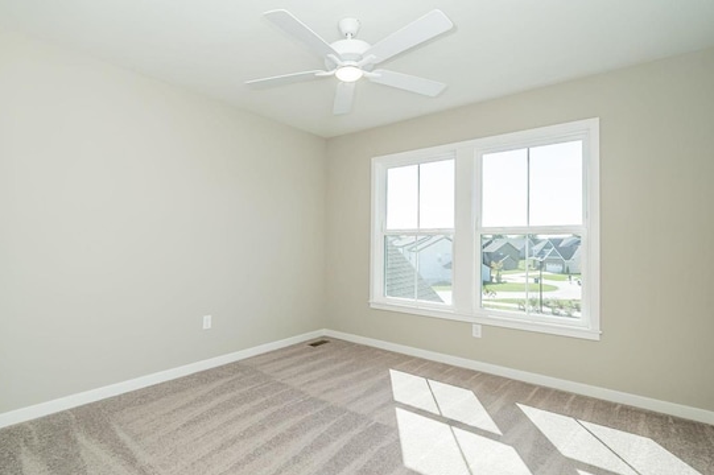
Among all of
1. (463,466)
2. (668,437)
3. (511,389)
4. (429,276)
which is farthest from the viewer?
(429,276)

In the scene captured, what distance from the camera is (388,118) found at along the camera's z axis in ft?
13.5

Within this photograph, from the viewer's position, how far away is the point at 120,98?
2.87 metres

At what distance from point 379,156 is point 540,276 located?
2.14 meters

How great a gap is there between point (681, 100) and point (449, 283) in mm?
2279

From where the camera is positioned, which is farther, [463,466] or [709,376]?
[709,376]

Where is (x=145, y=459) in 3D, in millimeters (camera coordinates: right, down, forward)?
(-1169, 1229, 1972)

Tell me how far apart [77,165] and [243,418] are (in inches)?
86.6

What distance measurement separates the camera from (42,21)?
7.46 ft

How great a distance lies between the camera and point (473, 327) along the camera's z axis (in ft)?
12.1

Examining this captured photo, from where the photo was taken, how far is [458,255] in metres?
3.83

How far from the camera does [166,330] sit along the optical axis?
10.4 ft

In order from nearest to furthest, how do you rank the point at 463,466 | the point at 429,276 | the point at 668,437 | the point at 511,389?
the point at 463,466 → the point at 668,437 → the point at 511,389 → the point at 429,276

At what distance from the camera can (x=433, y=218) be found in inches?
161

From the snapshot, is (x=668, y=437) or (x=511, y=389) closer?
(x=668, y=437)

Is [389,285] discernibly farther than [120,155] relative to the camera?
Yes

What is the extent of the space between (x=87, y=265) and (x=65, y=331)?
1.61ft

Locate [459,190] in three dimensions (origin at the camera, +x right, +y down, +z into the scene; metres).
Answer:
(1.03, -0.47, 3.83)

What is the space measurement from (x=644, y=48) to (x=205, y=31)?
3.03m

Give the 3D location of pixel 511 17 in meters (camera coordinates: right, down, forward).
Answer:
(0.94, -1.35, 2.35)

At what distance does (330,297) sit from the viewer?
189 inches

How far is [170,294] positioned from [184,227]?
62cm

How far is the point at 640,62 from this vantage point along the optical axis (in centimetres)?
294
